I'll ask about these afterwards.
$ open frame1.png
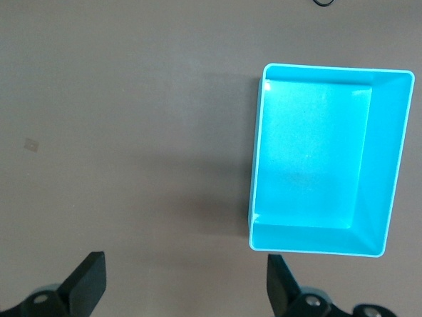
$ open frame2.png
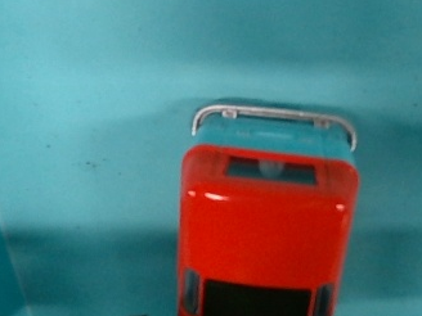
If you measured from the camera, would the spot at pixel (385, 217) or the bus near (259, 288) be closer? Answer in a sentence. Comparing the spot at pixel (385, 217) and the bus near (259, 288), the smaller distance from the camera belongs to the bus near (259, 288).
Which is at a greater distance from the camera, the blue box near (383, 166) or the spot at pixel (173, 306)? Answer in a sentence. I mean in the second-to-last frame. As for the blue box near (383, 166) and the spot at pixel (173, 306), the farther away is the spot at pixel (173, 306).
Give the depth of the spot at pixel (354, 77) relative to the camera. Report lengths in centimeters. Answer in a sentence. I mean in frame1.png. Seen from the camera, the spot at pixel (354, 77) lies at a depth of 48.9 centimeters.
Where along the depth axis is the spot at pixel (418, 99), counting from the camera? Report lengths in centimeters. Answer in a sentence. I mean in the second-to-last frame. From the lens, the spot at pixel (418, 99) is about 54.2 centimeters away.
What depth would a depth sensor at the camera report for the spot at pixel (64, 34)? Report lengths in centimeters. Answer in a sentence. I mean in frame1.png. Seen from the camera, the spot at pixel (64, 34) lies at a depth of 53.1 centimeters.
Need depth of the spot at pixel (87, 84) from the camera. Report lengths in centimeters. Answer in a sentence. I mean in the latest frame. From where the picture was taken, the spot at pixel (87, 84) is about 16.7 centimeters away.
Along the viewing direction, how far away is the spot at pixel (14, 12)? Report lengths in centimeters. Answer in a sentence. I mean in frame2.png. The distance from the camera to the spot at pixel (14, 12) comes out to 16.0 centimeters.
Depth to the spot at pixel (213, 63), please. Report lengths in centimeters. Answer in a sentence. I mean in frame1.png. From the lens, the spot at pixel (213, 63) is about 53.6 centimeters away.
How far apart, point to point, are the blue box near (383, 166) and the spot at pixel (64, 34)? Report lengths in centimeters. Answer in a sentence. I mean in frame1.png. distance from the blue box near (383, 166) to the spot at pixel (64, 34) is roughly 64.9 centimeters
